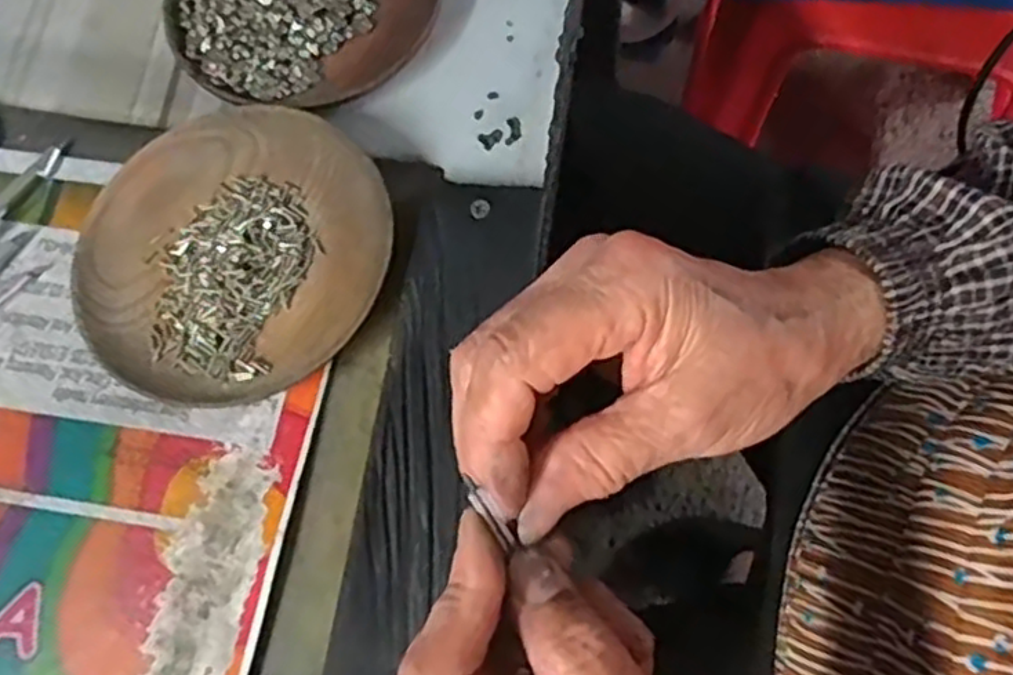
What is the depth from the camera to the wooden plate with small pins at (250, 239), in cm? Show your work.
Edge pixels: (74, 256), (391, 256)
Physical size parallel to the image plane ≈ 12.0 cm
Size in pixels = 391 - 74 = 317 px
Focal length ≈ 810 px
Distance from the camera = focal length × physical size / size in pixels = 810 × 12.0 / 317 = 30.7 cm
